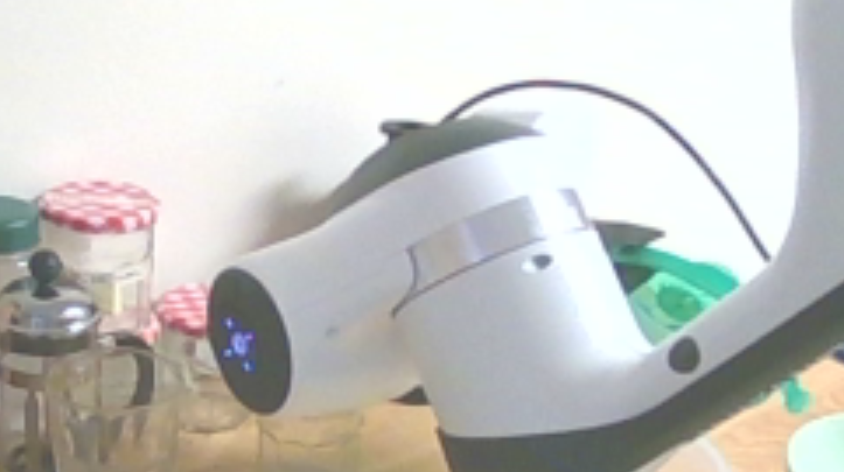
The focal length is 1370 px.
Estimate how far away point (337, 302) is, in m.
0.592
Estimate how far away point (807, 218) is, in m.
0.473
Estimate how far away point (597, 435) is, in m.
0.550
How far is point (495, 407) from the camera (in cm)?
56.7
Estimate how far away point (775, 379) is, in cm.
50.8
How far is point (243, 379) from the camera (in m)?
0.629
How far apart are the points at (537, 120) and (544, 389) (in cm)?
20.9
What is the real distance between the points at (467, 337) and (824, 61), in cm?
18.2
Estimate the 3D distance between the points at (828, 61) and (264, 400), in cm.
28.1
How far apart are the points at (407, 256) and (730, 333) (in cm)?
13.9
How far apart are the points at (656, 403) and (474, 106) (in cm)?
25.5
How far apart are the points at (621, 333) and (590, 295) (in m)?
0.021
